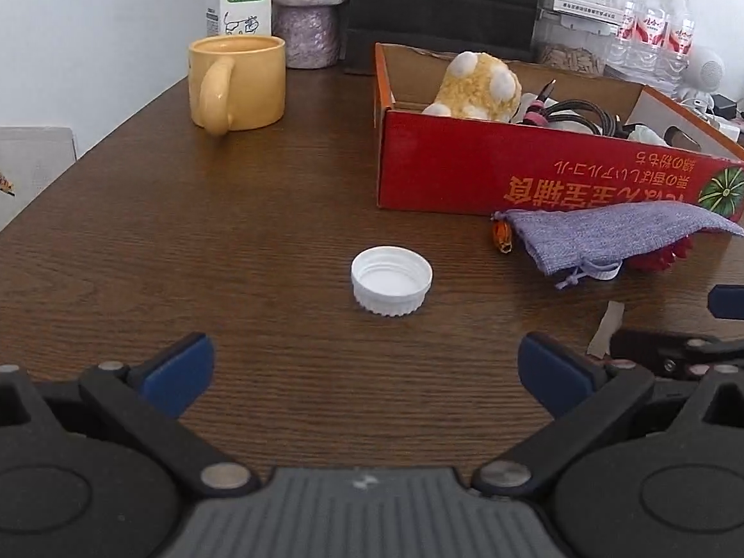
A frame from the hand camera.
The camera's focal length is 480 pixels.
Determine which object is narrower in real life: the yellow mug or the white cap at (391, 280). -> The white cap.
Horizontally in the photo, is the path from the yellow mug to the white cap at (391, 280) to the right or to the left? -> Right.
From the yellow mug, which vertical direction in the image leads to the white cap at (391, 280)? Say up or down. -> Down.
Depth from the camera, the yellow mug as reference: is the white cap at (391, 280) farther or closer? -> Closer.
